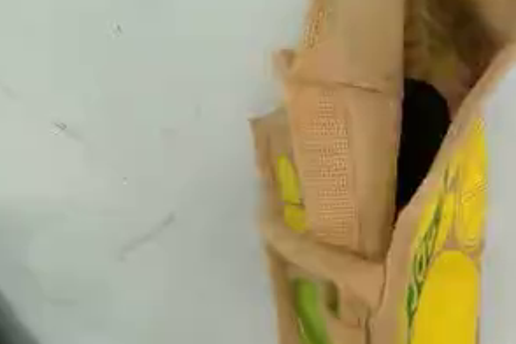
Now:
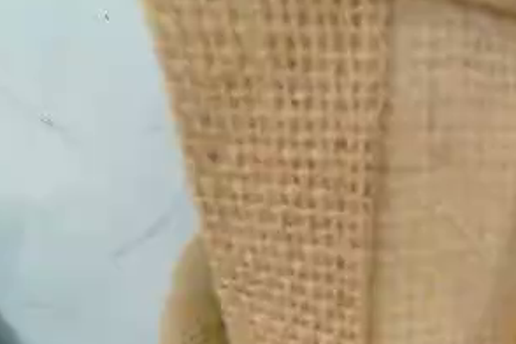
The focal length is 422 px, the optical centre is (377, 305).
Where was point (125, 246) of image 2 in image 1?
[134, 243]
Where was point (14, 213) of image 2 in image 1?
[28, 211]
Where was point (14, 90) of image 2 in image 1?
[30, 95]
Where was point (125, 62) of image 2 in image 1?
[136, 69]
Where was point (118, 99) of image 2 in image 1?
[129, 104]
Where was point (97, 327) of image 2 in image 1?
[106, 321]
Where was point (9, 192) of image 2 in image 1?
[23, 191]
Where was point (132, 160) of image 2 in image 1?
[141, 161]
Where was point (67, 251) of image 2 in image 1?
[78, 248]
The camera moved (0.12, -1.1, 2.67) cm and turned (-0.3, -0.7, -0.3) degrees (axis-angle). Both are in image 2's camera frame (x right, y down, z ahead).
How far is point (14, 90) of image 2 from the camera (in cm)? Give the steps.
Match in image 1: (30, 95)
Lens distortion: too large to triangulate
Depth ≈ 39.4 cm
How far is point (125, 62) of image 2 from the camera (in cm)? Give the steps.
Match in image 1: (136, 69)
Lens distortion: small
Corrected for the turn = (136, 69) rotated by (0.3, 0.7, 0.3) degrees = (143, 66)
Shift in x = 143 − 125 = 18 px
Pixels from centre = 143 − 377 = -234 px
Depth = (focal length × move right − pixels from centre × move ahead) ÷ shift = (422 × 0.12 − (-234) × 2.67) ÷ 18 = (50.64 − (-624.78)) ÷ 18 = 675.42 ÷ 18 = 37.5 cm
